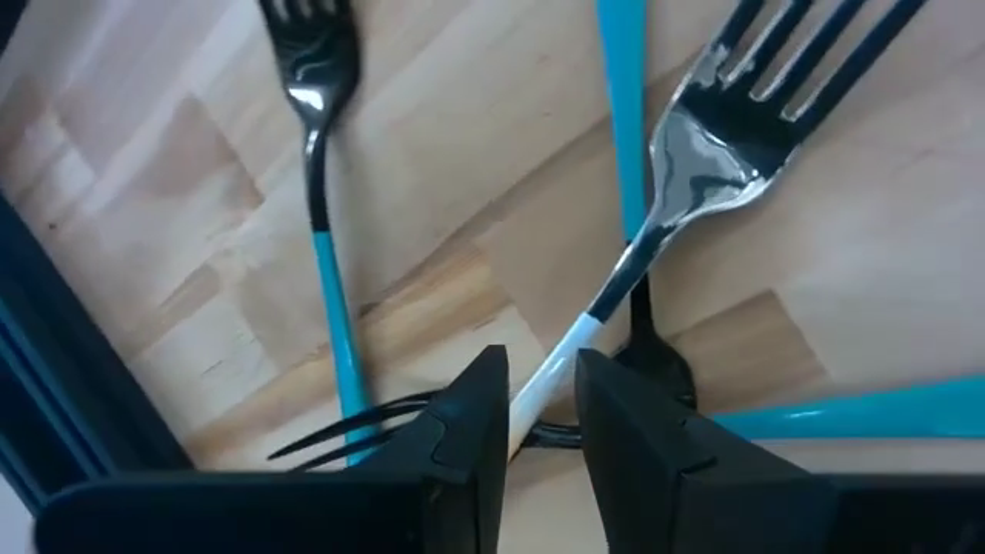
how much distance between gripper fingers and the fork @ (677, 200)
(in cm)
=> 4.6 cm.
